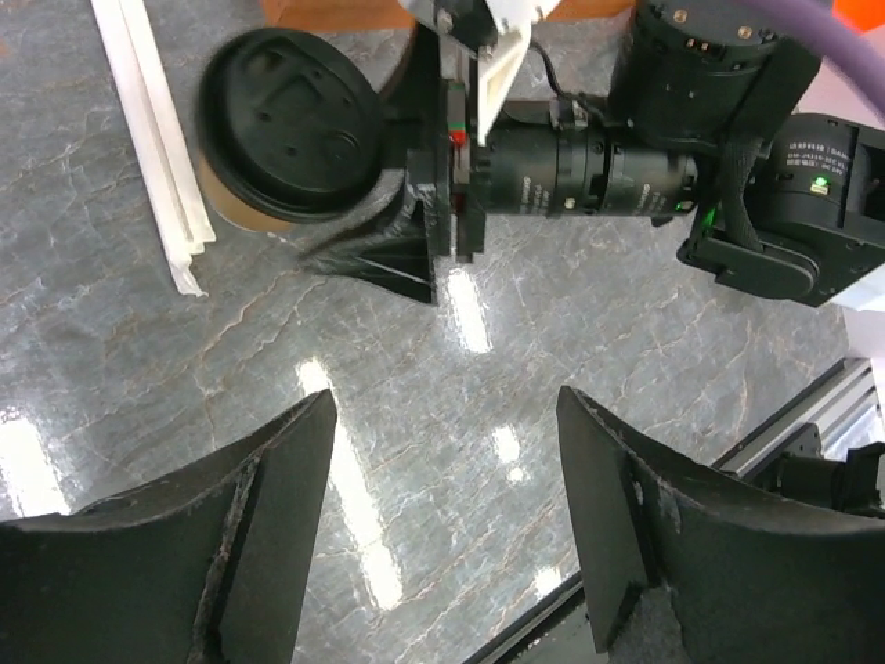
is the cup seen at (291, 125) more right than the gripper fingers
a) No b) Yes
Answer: a)
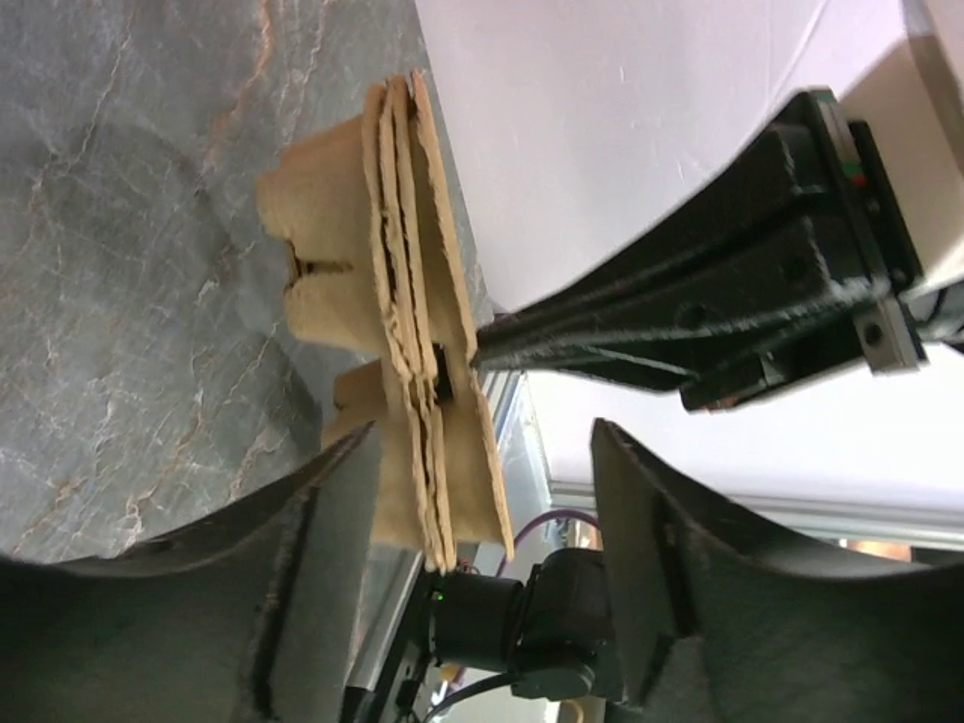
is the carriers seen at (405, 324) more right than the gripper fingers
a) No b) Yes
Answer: a)
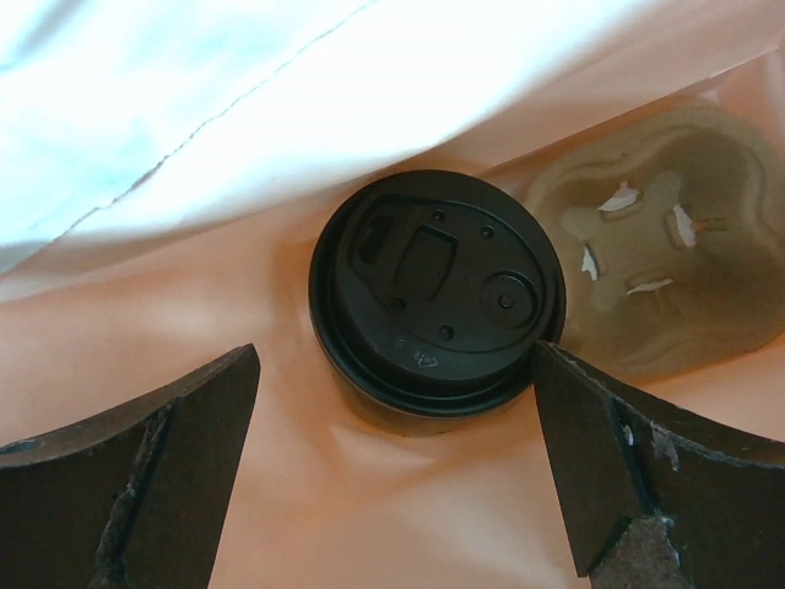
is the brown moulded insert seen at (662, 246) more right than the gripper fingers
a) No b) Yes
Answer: b)
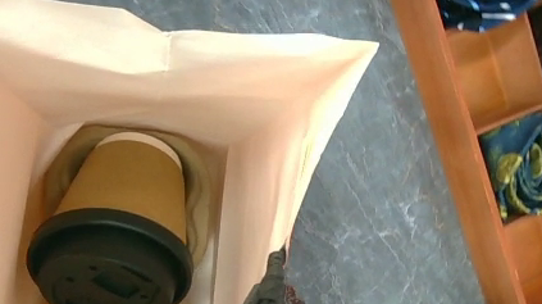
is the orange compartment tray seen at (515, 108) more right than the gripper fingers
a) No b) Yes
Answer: b)
